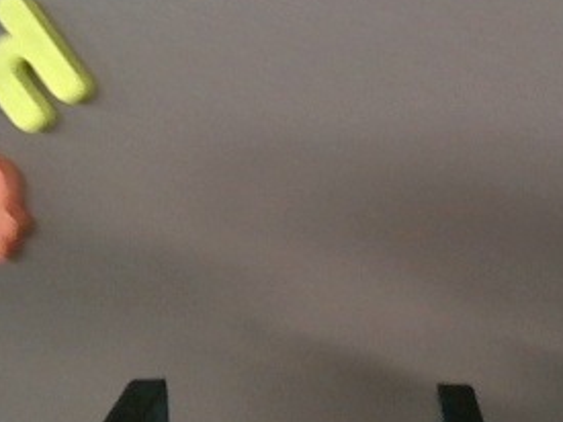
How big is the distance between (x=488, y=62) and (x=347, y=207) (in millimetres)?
56

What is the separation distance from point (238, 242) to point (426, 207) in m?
0.055

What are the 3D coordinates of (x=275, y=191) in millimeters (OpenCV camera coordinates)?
(-1, -6, 226)

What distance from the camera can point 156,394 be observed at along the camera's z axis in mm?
160

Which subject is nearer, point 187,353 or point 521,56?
point 521,56

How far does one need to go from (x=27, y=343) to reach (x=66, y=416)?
2.6cm

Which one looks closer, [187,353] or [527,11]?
[527,11]

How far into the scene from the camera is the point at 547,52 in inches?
8.04

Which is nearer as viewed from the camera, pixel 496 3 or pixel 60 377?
pixel 496 3

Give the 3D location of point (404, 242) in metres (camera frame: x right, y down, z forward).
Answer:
(0.035, 0.009, 0.224)

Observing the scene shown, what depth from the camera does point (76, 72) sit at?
0.716 feet

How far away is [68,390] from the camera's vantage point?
0.251 metres

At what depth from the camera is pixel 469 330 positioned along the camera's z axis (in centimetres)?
22.7

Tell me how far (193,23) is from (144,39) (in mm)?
15

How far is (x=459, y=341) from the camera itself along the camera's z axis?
229 mm

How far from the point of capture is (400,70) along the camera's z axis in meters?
0.212

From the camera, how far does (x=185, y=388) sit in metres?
0.245

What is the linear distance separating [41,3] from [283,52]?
6.9 cm

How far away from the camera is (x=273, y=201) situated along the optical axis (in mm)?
227

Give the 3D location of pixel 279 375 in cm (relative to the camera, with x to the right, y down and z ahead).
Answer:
(0.0, 4.8, 24.0)
